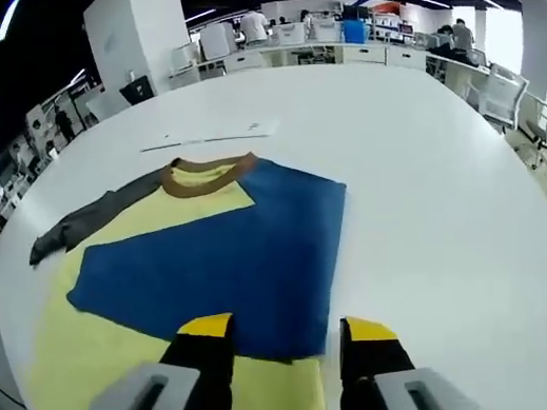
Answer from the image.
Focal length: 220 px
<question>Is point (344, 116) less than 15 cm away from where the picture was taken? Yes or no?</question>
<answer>No.</answer>
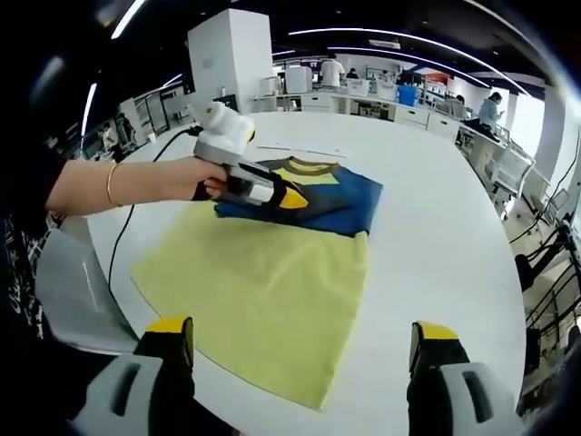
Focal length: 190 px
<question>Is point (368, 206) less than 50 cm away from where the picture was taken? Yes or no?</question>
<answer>Yes.</answer>
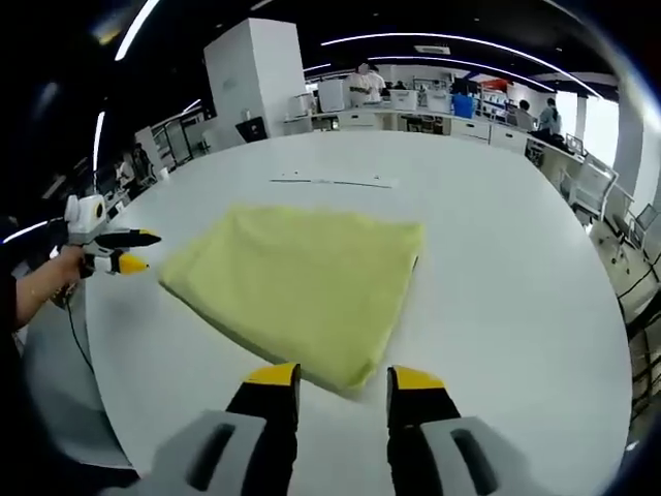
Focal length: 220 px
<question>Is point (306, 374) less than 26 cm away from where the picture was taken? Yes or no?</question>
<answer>Yes.</answer>
